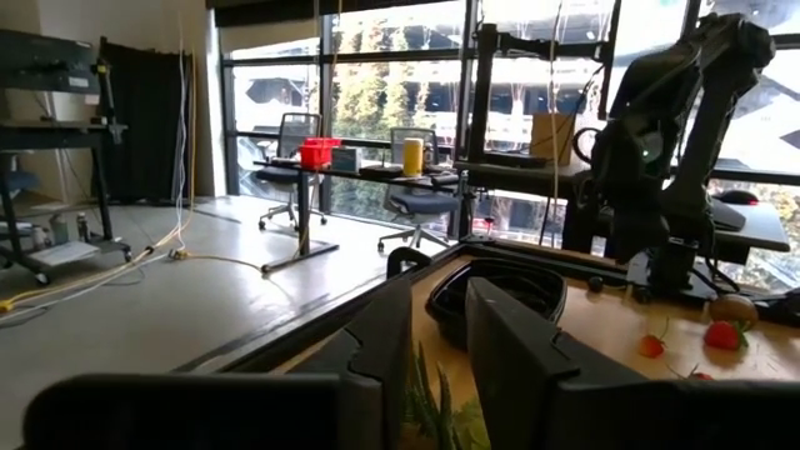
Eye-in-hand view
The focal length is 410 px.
- What's the camera's distance to the black oval tupperware near (501, 294)? Reply in plain English.
- About 0.09 m from the camera.
- In the gripper's frame of reference, is the black oval tupperware near (501, 294) up or down from the jaws' axis, and how much? Reply in plain English.
- You need 0.01 m up.
- For alignment with the black oval tupperware near (501, 294), is a left correction of the hand required? True or false?
- False.
